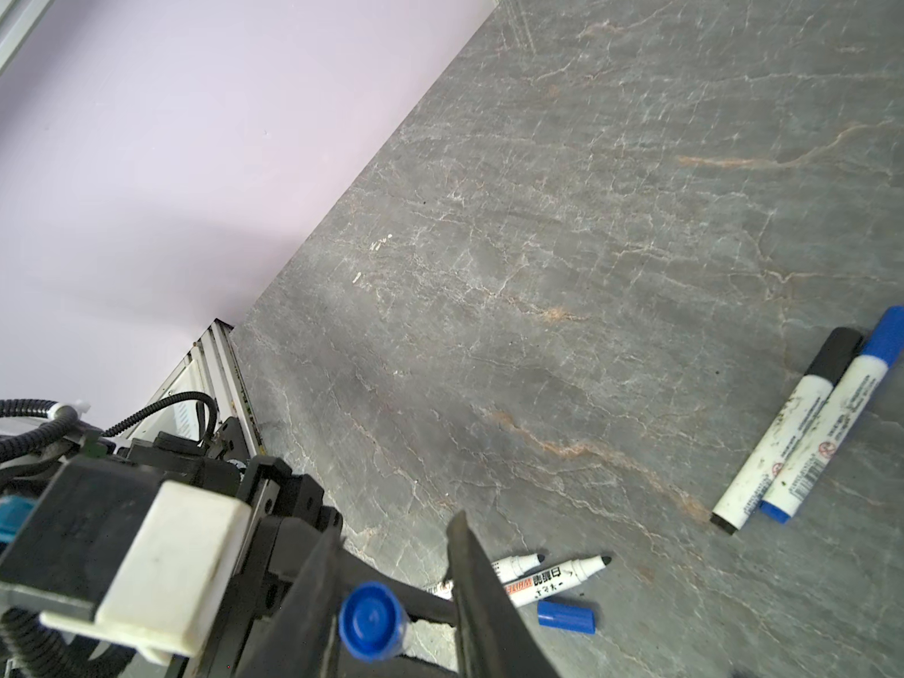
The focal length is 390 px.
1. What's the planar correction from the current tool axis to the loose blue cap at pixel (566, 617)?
right 11.2 centimetres, then down 18.3 centimetres
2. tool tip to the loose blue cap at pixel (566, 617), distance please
23.1 centimetres
